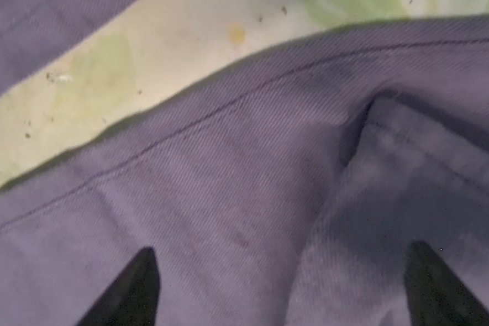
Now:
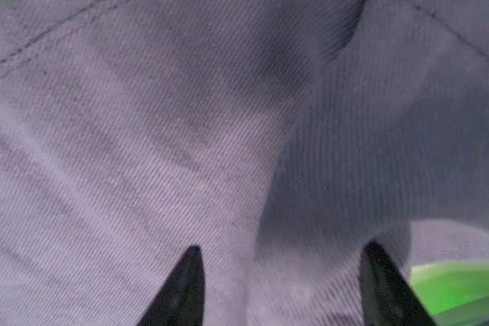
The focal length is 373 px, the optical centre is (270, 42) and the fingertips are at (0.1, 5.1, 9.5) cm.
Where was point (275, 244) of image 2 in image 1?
[302, 310]
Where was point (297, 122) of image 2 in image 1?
[320, 212]
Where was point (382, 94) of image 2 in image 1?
[379, 194]
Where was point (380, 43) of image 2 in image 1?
[375, 158]
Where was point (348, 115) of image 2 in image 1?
[356, 208]
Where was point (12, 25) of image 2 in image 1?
[134, 139]
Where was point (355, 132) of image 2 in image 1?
[362, 221]
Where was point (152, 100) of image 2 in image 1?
[218, 193]
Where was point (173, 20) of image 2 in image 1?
[235, 139]
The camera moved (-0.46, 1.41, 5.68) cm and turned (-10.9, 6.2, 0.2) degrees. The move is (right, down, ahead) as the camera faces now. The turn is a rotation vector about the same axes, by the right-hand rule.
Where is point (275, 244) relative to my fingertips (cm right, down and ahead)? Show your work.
Match in image 1: (302, 310)
Lens distortion: small, but non-square pixels can throw off triangulation
Depth ≈ 11.4 cm
Right of the camera ≈ 0.2 cm
Down from the camera ≈ 5.8 cm
From the fingertips = (right, down, depth) − fingertips = (0.2, 5.8, 11.4) − (0.1, 5.1, 9.5) = (0.1, 0.7, 1.9) cm
Between the fingers? maybe
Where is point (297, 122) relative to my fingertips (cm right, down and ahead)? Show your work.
Match in image 1: (320, 212)
Lens distortion: small
With the camera's turn undone = (320, 212) rotated by (10.9, -6.2, -0.2) degrees = (278, 131)
Parallax in x = 278 − 297 = -19 px
Pixels from centre = 278 − 270 = 8 px
Depth = (focal length × move right − pixels from centre × move ahead) / parallax = (373 × (-0.46) − 8 × 5.68) / (-19) = (-171.58 − 45.44) / (-19) = -217.02 / (-19) = 11.4 cm
Right of the camera = (x − centre x) × depth / focal length = (297 − 270) × 11.4 / 373 = 0.8 cm
Down from the camera = (y − centre y) × depth / focal length = (122 − 42) × 11.4 / 373 = 2.4 cm
From the fingertips = (right, down, depth) − fingertips = (0.8, 2.4, 11.4) − (0.1, 5.1, 9.5) = (0.7, -2.7, 1.9) cm
Between the fingers? no
